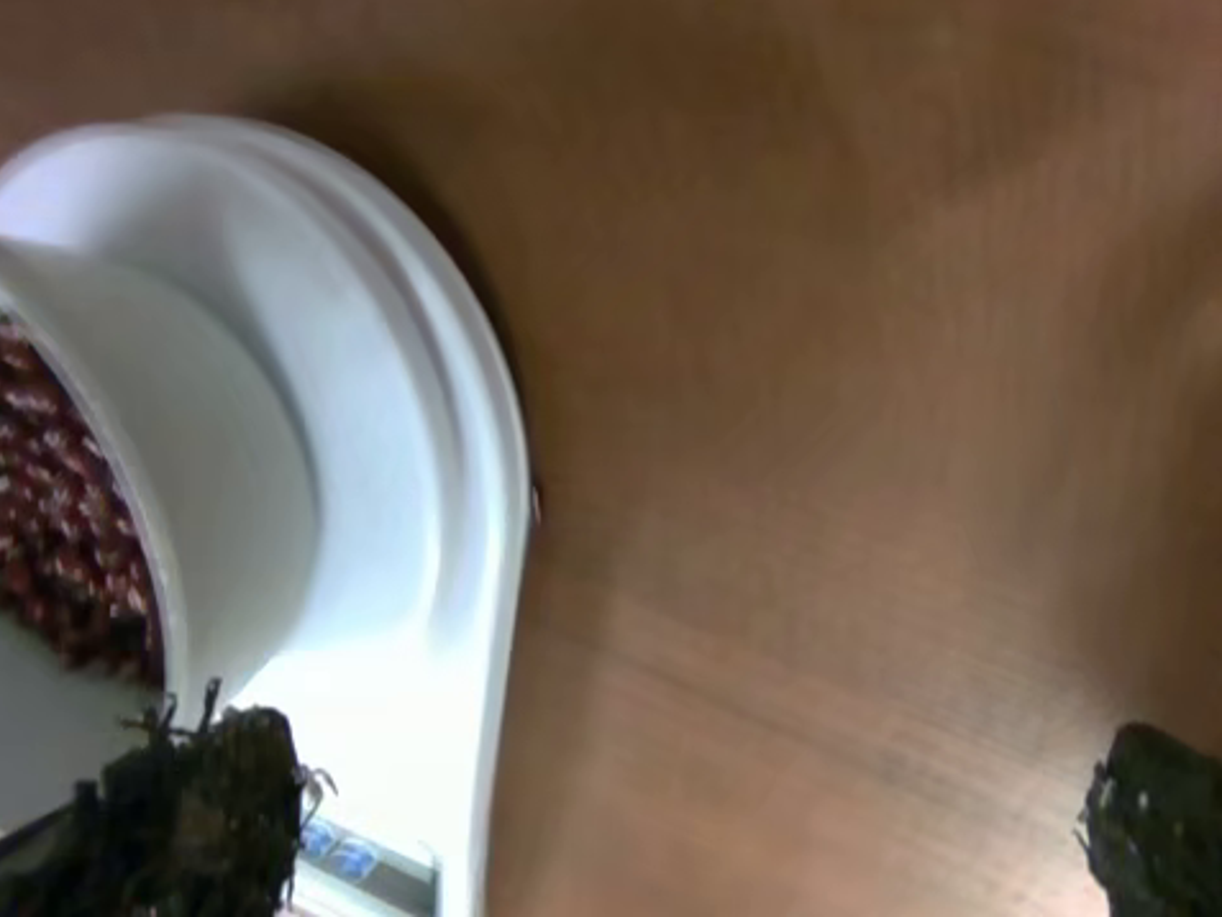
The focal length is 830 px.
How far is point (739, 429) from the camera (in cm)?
18.5
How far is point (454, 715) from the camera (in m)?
0.201
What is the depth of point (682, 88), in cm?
17.0
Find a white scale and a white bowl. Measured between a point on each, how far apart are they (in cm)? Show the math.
White scale: at (198, 198), depth ≈ 16.6 cm
White bowl: at (6, 721), depth ≈ 18.0 cm
Offset in the image plane ≈ 12.1 cm
Depth offset = 18.0 - 16.6 = 1.4 cm
Distance = √(offset in the image plane² + depth offset²) = √(12.1² + 1.4²) = 12.2 cm
